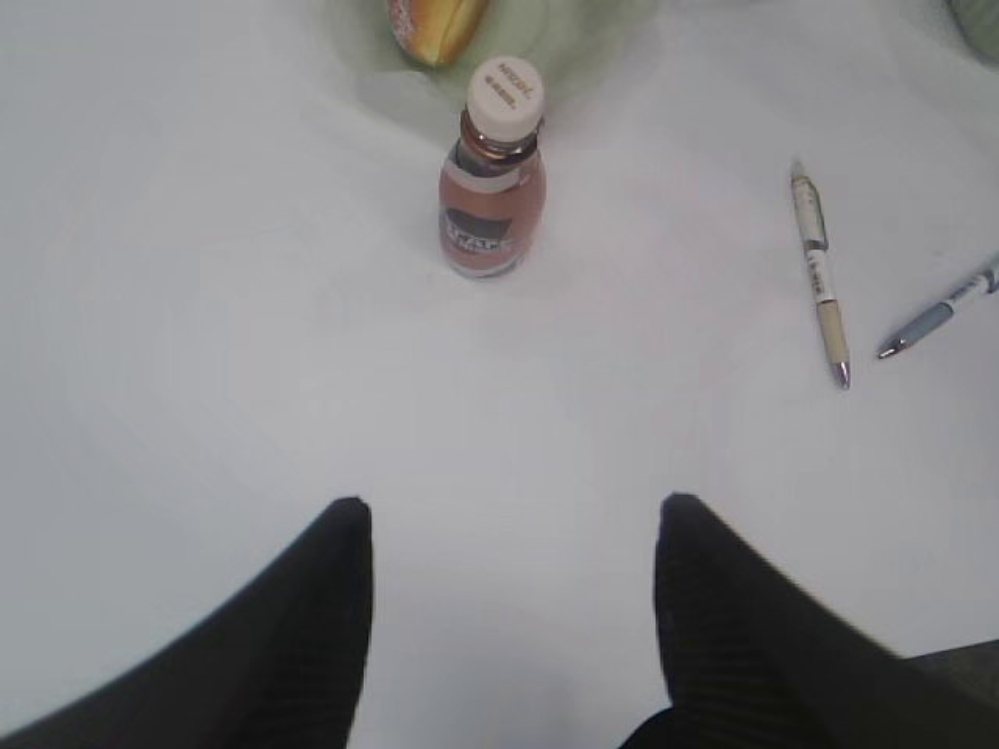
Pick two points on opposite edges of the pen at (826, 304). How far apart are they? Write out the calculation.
Physical size ≈ 15.1 cm
Endpoints: (798, 160), (843, 387)
Apparent size = √((843 − 798)² + (387 − 160)²) = 231 px
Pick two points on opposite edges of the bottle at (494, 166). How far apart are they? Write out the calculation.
Physical size ≈ 4.9 cm
Endpoints: (444, 166), (542, 166)
Apparent size = 542 − 444 = 98 px
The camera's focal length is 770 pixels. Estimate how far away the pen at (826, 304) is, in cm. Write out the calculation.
Depth = focal length × physical size ÷ apparent size = 770 × 15.1 ÷ 231 = 50.3 cm
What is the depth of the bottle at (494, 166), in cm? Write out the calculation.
Depth = focal length × physical size ÷ apparent size = 770 × 4.9 ÷ 98 = 38.5 cm
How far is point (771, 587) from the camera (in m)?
0.090
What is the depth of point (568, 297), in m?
0.474
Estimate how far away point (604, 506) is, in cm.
44.6
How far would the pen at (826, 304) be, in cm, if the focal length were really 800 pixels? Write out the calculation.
Depth = focal length × physical size ÷ apparent size = 800 × 15.1 ÷ 231 = 52.3 cm
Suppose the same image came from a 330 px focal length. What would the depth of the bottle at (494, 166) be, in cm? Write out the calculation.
Depth = focal length × physical size ÷ apparent size = 330 × 4.9 ÷ 98 = 16.5 cm
